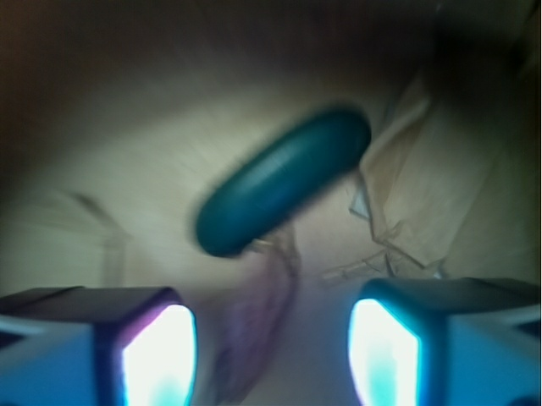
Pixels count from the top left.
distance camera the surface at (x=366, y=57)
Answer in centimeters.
9.5 cm.

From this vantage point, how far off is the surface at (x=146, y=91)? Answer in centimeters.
10.6 cm.

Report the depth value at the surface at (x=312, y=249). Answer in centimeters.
10.1 cm.

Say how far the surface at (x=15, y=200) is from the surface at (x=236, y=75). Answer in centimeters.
10.8 cm.

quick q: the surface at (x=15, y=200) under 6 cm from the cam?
No.

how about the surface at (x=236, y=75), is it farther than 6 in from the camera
No.

